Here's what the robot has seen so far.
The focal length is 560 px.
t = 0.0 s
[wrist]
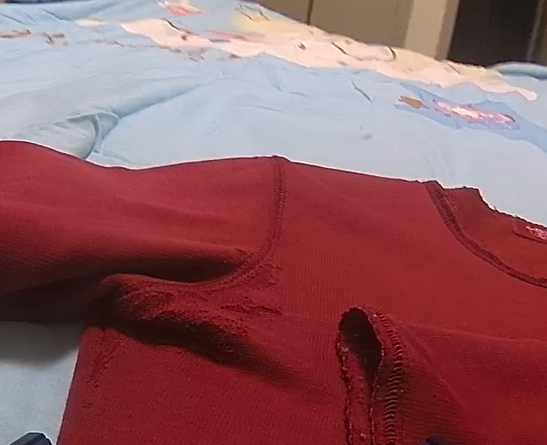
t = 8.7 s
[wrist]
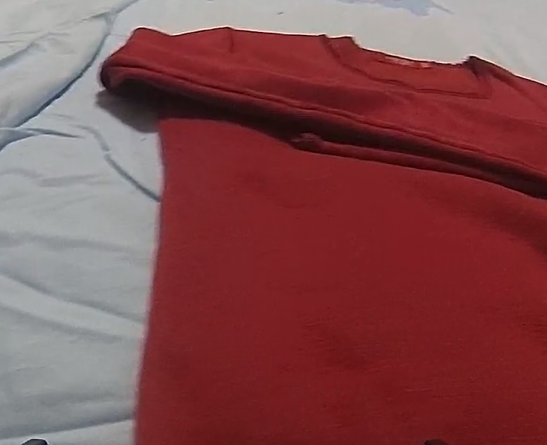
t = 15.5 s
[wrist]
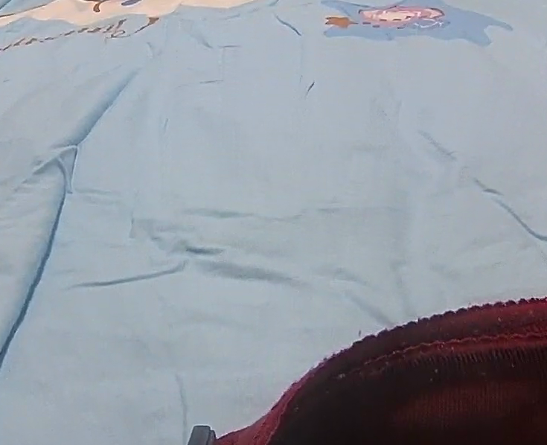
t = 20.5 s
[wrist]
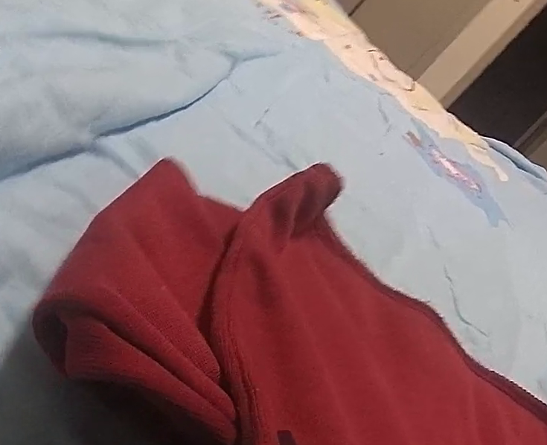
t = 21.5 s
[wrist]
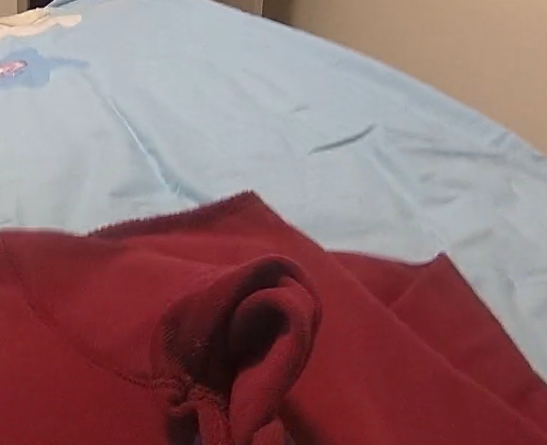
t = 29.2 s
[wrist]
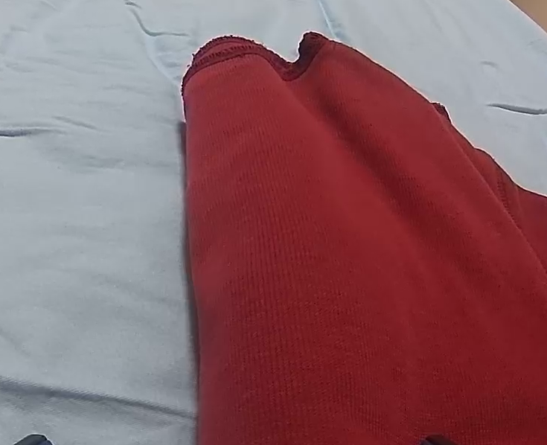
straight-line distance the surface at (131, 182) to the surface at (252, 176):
6.3 cm
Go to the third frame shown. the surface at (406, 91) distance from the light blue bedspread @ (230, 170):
20.5 cm
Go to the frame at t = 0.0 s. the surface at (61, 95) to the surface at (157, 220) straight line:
28.8 cm
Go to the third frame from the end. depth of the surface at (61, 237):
19.1 cm
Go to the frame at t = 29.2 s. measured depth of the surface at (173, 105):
27.8 cm
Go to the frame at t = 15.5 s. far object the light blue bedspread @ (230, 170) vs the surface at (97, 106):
the surface at (97, 106)
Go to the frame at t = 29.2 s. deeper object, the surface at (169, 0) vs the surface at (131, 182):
the surface at (169, 0)
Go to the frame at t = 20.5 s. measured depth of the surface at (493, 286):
56.3 cm
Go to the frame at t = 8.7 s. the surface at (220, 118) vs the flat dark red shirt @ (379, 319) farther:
the surface at (220, 118)
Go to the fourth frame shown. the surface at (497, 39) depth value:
271.9 cm
